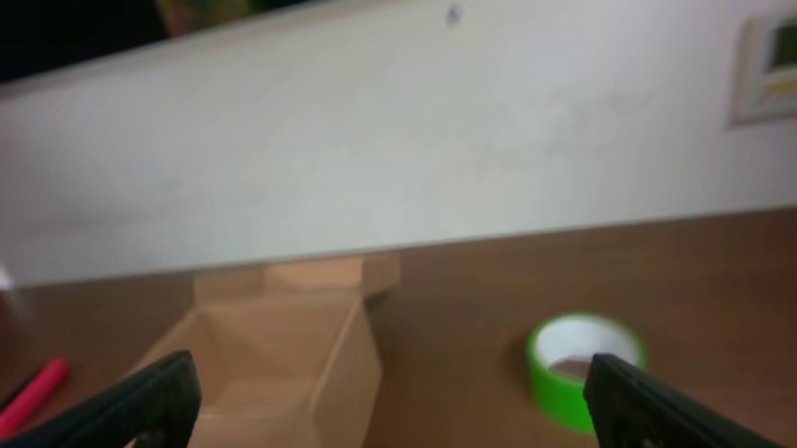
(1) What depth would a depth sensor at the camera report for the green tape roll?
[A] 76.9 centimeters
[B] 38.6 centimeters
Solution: B
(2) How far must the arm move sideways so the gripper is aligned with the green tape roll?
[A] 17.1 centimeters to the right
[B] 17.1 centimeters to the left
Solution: A
